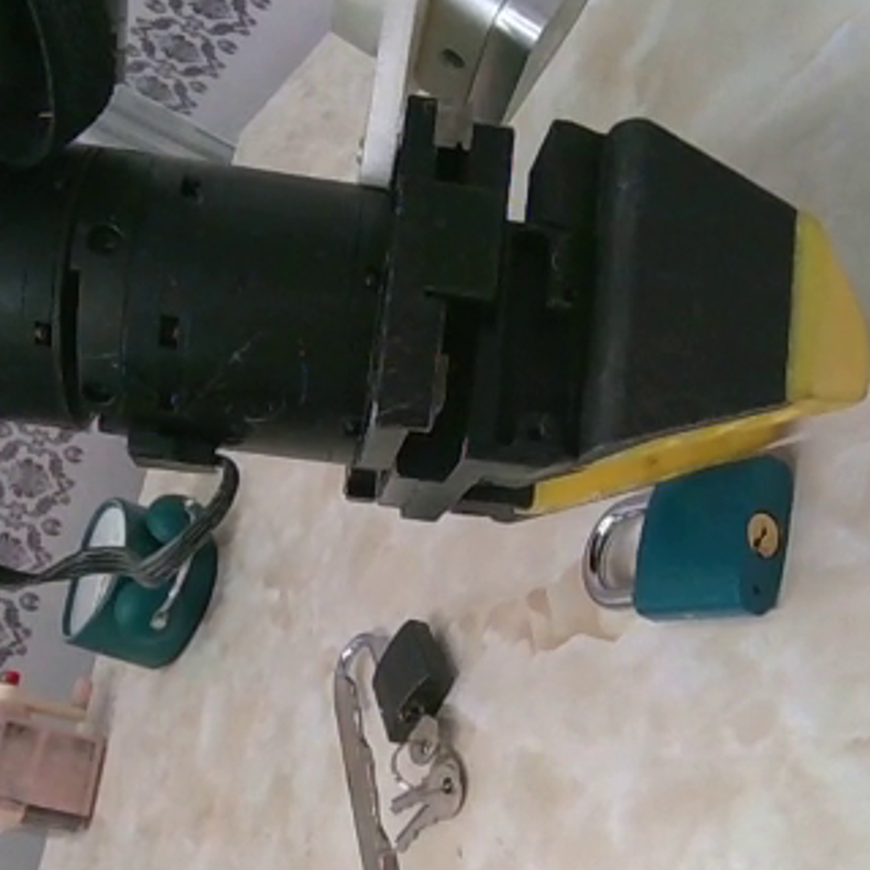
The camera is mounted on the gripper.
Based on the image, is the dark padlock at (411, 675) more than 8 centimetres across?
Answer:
no
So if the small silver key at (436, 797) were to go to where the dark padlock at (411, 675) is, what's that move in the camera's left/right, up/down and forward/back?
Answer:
0.7 centimetres left; 3.7 centimetres up; 1.5 centimetres forward
